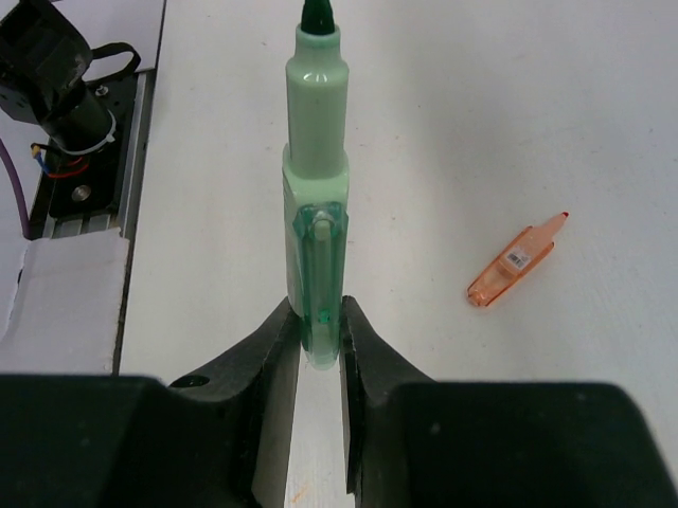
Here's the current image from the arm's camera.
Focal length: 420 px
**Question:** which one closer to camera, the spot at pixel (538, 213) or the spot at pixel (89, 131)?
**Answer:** The spot at pixel (538, 213).

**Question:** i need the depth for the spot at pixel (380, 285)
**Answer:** 346 mm.

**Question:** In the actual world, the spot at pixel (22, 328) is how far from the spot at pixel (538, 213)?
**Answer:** 468 mm.

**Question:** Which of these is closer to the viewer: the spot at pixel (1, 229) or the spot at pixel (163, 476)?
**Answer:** The spot at pixel (163, 476).

